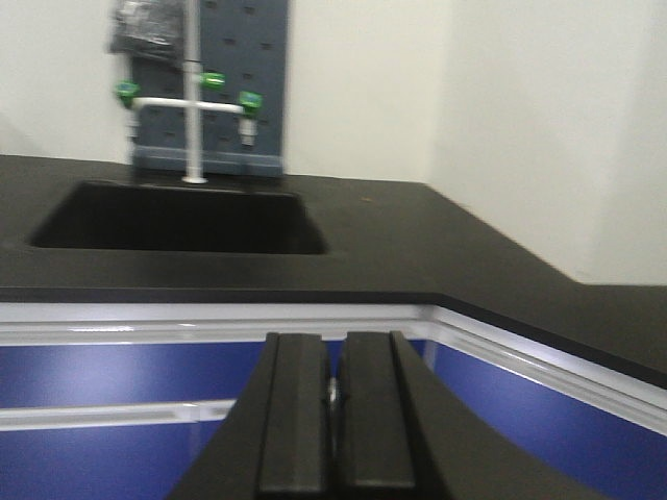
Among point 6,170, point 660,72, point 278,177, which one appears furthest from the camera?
point 278,177

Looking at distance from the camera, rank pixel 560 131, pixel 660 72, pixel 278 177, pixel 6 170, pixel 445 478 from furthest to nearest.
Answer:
1. pixel 278 177
2. pixel 6 170
3. pixel 560 131
4. pixel 660 72
5. pixel 445 478

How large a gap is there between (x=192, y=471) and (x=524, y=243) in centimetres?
110.4

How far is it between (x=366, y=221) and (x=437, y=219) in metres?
0.19

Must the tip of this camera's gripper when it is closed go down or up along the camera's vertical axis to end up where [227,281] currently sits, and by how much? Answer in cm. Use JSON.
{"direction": "down", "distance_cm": 3.9}

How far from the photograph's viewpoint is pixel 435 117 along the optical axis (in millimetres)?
1520

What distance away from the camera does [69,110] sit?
1.31 m

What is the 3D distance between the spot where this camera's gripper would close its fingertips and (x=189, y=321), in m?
0.68

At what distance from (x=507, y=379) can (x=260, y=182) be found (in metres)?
0.80

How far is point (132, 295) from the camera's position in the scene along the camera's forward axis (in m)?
0.72

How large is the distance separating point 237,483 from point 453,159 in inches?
55.26

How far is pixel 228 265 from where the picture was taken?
83.3cm

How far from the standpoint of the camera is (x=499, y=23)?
1.20m

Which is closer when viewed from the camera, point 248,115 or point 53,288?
point 53,288

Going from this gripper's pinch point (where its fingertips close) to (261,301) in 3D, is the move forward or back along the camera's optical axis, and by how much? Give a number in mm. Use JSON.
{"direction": "forward", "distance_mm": 645}

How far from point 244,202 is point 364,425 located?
117.8 cm

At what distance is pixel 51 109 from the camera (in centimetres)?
130.3

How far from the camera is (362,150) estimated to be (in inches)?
59.58

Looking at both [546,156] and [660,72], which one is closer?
[660,72]

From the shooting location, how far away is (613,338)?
2.452 feet

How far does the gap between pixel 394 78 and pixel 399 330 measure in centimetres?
87.0

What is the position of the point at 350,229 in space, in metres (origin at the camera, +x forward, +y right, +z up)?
(1.072, 0.034, 0.013)

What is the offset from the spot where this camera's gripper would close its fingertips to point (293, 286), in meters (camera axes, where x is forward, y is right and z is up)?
(0.661, -0.063, -0.048)

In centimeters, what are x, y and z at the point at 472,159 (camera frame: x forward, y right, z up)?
(131.7, 35.4, 19.5)

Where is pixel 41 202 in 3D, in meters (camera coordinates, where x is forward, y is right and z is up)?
(1.011, -0.575, 0.066)

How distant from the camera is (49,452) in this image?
79.3 cm

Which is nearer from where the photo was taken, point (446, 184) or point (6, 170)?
point (6, 170)
